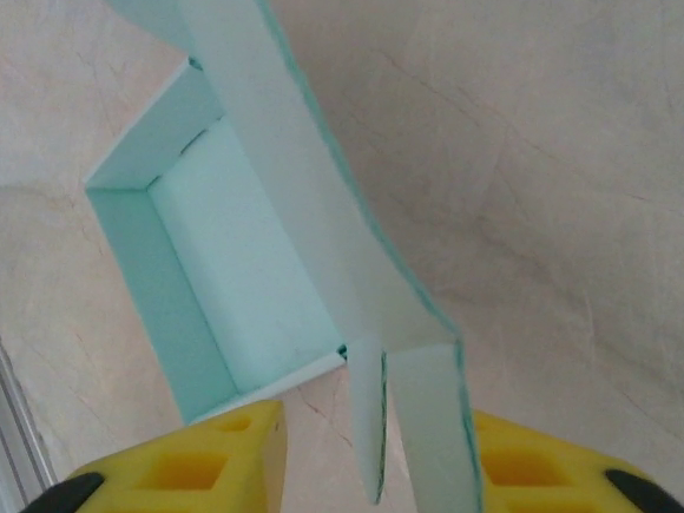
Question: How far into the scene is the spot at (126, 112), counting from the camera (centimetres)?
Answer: 31.7 cm

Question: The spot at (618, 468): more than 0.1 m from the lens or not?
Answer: no

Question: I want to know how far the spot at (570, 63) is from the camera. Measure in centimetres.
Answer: 18.2 cm

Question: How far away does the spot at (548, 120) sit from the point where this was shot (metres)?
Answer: 0.186 m

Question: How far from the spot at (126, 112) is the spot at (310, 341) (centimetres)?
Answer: 21.2 cm

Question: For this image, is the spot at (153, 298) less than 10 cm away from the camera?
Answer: no

